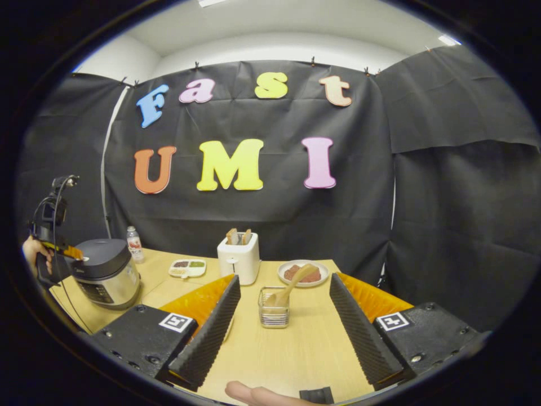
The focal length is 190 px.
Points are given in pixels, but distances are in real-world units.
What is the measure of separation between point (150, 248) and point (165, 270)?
369 millimetres

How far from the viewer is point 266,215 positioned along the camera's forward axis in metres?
0.91

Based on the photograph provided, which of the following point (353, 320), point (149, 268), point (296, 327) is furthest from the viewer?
point (149, 268)

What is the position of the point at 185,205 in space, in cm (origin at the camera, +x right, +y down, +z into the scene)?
(-45.7, 1.3, 90.1)

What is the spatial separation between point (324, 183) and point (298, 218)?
9.54 inches

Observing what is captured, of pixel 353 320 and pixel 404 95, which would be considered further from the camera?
pixel 404 95

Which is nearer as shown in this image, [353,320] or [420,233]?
[353,320]

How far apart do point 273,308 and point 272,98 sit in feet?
3.63

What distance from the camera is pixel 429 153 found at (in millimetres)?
595

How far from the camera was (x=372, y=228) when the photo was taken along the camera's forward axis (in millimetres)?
892

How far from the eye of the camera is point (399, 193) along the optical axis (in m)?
0.84

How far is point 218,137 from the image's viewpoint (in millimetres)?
900

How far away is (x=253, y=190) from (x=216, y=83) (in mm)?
830

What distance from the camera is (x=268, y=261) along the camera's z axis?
79.9 cm

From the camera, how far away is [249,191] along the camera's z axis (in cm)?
91.5

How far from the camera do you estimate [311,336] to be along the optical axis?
31.7 cm

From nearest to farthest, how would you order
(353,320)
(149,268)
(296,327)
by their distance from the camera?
(353,320), (296,327), (149,268)

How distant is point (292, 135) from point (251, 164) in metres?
0.28

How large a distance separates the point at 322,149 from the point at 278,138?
239 mm

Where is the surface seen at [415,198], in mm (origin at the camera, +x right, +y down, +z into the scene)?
(748, -34, 718)

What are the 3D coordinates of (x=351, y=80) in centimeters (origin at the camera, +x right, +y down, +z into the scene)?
(53.8, -97.1, 87.9)

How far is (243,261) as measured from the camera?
572 millimetres
